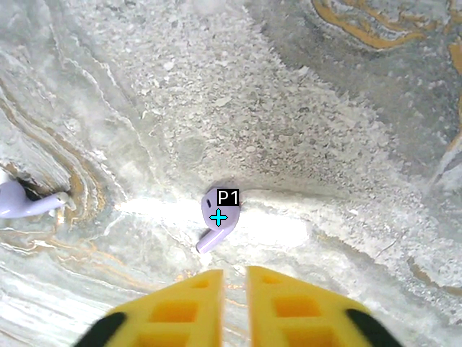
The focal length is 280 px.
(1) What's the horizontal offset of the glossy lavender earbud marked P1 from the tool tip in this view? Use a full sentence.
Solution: The lateral shift required before the jaws line up with the glossy lavender earbud marked P1 is 0.6 cm to the left.
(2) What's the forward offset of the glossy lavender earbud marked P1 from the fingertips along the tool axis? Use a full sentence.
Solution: To be level with the glossy lavender earbud marked P1, the gripper must still advance 2.4 cm.
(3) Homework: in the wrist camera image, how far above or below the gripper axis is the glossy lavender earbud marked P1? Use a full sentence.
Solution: Looking through the wrist camera, the vertical separation between the gripper's forward line and the glossy lavender earbud marked P1 is 0.8 cm up.
